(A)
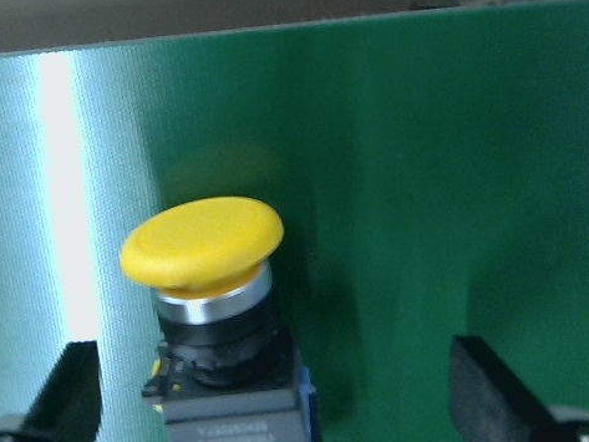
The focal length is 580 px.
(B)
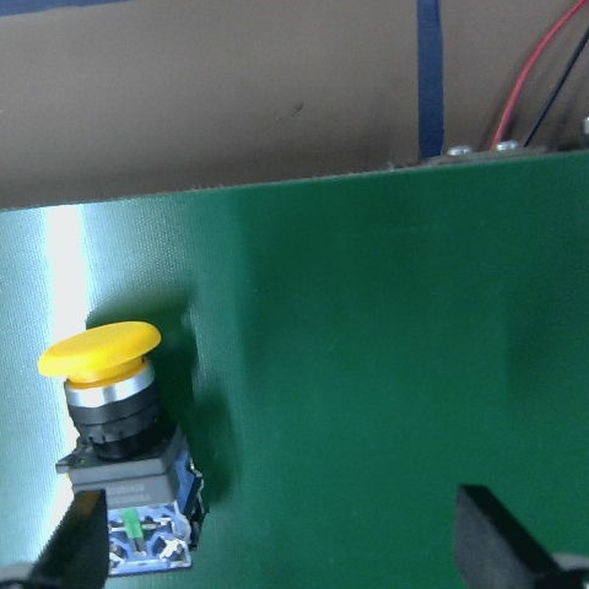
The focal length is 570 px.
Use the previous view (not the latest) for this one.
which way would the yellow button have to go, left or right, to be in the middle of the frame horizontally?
right
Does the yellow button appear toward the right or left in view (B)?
left
